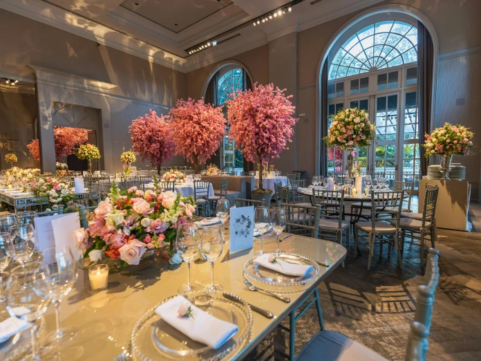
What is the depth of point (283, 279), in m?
1.039
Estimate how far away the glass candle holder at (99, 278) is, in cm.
96.0
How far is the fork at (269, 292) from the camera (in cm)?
94.8
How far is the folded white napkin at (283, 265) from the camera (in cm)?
110.6
